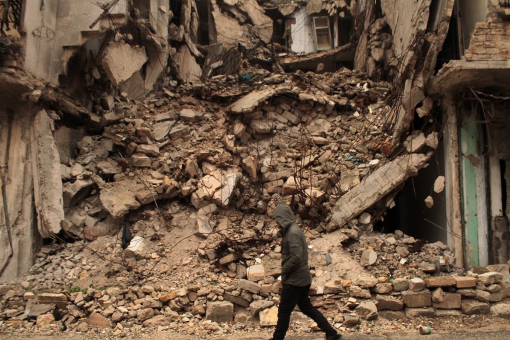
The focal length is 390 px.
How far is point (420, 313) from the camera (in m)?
5.168
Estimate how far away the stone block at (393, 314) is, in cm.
519.5
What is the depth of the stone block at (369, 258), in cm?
586.7
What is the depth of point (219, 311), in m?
5.215
